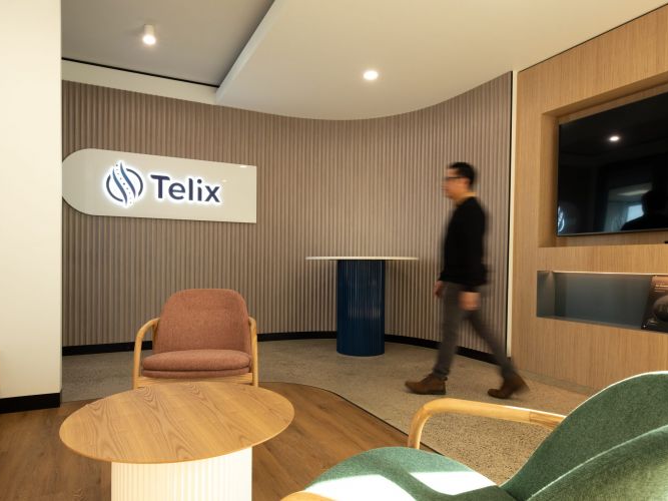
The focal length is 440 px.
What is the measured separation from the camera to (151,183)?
5222 millimetres

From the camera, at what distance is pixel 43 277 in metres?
3.08

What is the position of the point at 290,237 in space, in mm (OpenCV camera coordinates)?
(-586, -170, 6000)

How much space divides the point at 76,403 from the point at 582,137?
4.68 meters

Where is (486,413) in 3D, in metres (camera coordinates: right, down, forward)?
(0.46, 0.49, 1.34)

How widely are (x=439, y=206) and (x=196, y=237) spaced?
2992mm

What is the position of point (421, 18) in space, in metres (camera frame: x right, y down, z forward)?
(0.69, -1.84, 3.53)

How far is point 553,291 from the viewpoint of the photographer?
4109 mm

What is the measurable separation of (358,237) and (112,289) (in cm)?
315

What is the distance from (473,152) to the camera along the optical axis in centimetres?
493

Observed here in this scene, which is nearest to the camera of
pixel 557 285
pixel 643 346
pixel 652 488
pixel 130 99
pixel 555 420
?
pixel 652 488

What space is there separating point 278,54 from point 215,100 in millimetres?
1688

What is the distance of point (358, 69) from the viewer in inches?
177

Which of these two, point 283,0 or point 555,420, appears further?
point 283,0

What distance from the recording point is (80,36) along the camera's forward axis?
4.44m

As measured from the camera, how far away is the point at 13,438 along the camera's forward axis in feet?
8.37

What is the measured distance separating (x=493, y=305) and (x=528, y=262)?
0.64m

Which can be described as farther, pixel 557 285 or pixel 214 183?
pixel 214 183

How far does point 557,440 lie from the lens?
123 centimetres

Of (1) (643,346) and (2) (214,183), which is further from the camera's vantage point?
(2) (214,183)

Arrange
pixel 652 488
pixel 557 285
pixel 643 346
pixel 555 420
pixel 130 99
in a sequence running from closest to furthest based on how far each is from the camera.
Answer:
1. pixel 652 488
2. pixel 555 420
3. pixel 643 346
4. pixel 557 285
5. pixel 130 99

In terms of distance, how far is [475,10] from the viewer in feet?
11.2

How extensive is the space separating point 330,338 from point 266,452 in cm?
372
